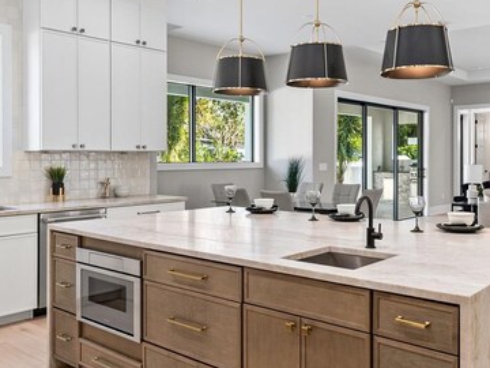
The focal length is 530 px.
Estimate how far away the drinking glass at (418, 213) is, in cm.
268.2
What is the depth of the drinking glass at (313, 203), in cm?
331.4
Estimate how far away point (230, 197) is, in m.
3.72
